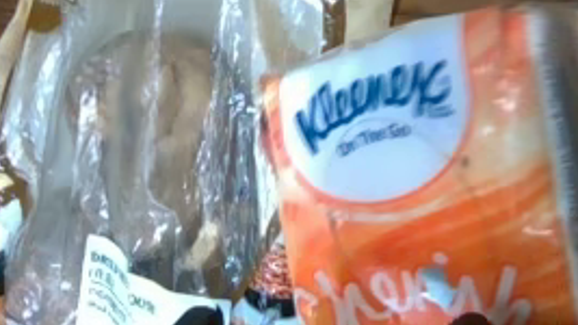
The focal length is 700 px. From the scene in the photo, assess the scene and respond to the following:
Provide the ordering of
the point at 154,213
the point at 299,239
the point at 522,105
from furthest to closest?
the point at 154,213 > the point at 299,239 > the point at 522,105

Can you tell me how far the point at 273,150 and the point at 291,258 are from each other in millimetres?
18

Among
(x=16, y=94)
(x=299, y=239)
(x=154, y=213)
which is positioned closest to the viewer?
(x=299, y=239)

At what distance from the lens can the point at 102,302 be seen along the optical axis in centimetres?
16.4

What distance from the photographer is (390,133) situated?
0.10m

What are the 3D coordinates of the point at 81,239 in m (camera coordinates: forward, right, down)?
(0.169, -0.048, 0.017)

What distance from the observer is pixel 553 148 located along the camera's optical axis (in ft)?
0.30

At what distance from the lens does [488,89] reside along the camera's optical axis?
94 mm

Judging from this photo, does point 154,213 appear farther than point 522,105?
Yes

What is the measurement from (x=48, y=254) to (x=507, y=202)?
123 mm

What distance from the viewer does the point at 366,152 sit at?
0.11m

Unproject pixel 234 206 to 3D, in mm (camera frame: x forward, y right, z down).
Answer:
(141, -10, 8)

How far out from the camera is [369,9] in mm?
132

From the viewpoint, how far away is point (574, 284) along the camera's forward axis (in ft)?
0.31

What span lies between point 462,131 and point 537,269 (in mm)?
21

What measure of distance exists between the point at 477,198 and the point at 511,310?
16mm

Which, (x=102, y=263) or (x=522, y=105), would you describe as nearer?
(x=522, y=105)

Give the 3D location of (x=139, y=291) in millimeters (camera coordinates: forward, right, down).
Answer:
(154, -31, 27)

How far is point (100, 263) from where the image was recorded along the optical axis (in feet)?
0.54

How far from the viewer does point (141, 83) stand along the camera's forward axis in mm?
154

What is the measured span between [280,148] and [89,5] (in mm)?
74

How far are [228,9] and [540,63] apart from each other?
0.07 m
